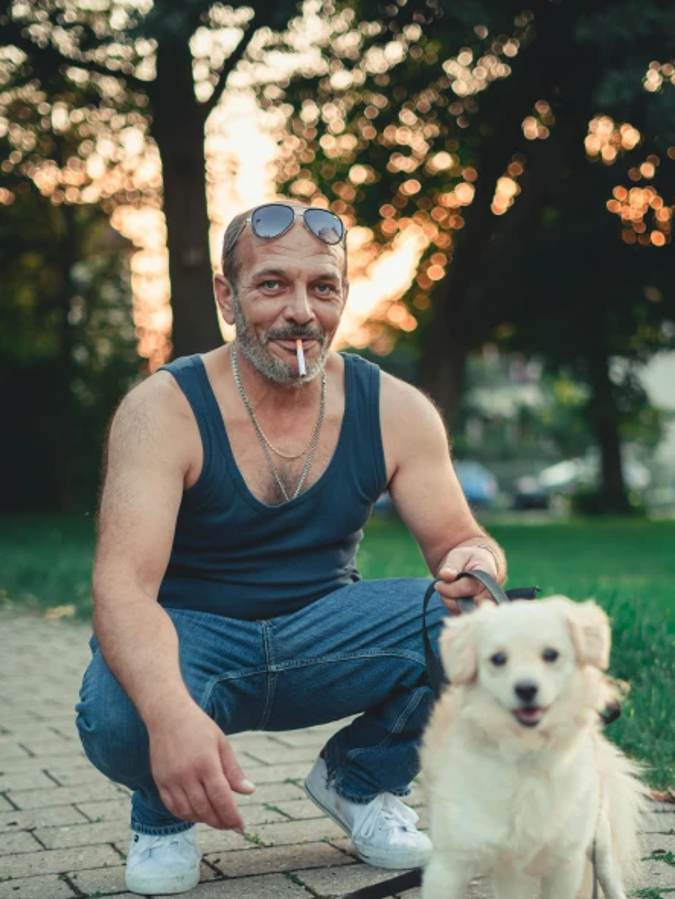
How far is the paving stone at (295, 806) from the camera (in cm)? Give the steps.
Opposite edges: (269, 805), (319, 814)
Actual size ≈ 18.1 cm
Size in pixels = √((319 − 269)² + (814 − 805)²) = 51 px
Focal length ≈ 1280 px
Distance from the camera = focal length × actual size ÷ size in pixels = 1280 × 18.1 ÷ 51 = 454.3 cm
